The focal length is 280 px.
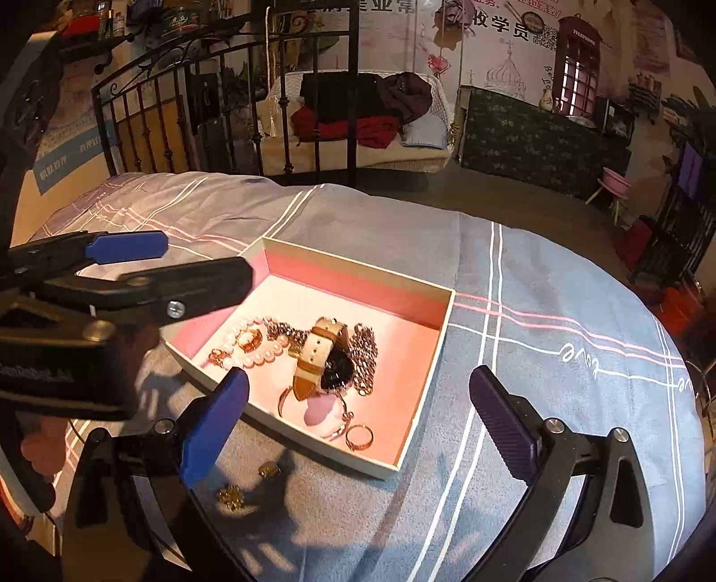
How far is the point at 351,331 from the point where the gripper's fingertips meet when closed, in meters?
0.113

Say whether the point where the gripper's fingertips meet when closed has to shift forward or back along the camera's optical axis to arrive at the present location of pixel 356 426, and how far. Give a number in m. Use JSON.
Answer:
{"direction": "forward", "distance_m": 0.051}

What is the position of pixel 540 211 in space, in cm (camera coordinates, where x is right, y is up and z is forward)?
(130.7, 54.8, 159.5)

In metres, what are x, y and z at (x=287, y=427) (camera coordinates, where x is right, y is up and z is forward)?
(-0.040, -0.080, 0.141)

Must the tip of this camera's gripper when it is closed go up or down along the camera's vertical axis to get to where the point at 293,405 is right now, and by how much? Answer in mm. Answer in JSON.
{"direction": "down", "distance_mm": 52}

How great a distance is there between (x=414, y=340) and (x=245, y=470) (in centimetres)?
17.5

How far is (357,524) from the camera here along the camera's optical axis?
126 millimetres

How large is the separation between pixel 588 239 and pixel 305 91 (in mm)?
2074

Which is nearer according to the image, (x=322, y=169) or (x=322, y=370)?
(x=322, y=370)

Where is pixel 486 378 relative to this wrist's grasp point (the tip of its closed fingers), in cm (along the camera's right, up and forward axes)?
(4.9, 0.2, -3.5)

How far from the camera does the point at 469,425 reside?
176 mm

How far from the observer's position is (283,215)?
1.326 ft

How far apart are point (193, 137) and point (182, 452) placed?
1.547 m

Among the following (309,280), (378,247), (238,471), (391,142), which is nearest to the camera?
(238,471)

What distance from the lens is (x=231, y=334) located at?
0.236 meters

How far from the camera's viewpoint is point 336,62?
72.74 inches

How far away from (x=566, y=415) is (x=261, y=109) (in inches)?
71.98

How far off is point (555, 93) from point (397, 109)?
1.917 metres

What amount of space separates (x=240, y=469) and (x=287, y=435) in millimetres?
46

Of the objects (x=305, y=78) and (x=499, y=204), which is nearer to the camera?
(x=305, y=78)

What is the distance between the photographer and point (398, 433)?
176 mm

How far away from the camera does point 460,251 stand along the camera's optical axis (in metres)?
0.333

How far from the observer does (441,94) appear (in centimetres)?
138.1

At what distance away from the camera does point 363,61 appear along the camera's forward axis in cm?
182.9

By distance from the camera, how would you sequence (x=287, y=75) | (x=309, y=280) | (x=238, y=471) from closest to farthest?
(x=238, y=471) → (x=309, y=280) → (x=287, y=75)

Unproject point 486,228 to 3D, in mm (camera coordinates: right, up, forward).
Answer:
(193, 90, 374)

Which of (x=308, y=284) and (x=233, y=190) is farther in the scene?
(x=233, y=190)
